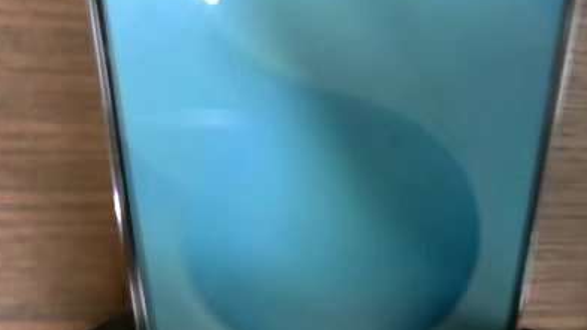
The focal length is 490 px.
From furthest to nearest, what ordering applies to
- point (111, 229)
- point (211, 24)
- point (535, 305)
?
point (535, 305) → point (111, 229) → point (211, 24)

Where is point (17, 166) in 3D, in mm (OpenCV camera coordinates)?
(-46, 0, 84)

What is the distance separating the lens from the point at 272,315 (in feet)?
0.283

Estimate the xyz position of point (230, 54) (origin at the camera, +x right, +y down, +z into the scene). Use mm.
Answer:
(-9, -16, 72)

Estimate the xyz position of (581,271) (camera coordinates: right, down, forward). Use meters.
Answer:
(0.071, 0.026, 0.114)

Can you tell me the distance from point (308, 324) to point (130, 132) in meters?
0.045

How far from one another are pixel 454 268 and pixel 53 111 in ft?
0.242

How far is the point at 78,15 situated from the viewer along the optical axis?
7.8 cm

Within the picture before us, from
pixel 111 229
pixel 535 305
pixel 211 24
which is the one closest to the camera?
pixel 211 24

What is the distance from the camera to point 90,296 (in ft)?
0.309

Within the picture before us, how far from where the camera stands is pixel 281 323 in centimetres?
8.7

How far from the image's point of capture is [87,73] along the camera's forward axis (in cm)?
8.1

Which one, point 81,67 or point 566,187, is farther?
point 566,187

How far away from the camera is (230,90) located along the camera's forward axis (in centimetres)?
7.3

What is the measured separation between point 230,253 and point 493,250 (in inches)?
1.82

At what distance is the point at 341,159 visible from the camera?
0.078 metres

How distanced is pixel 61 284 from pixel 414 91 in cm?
7.3

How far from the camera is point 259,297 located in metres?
0.085

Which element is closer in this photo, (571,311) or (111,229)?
(111,229)

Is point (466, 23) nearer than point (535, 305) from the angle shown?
Yes

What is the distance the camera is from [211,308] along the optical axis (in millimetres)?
86
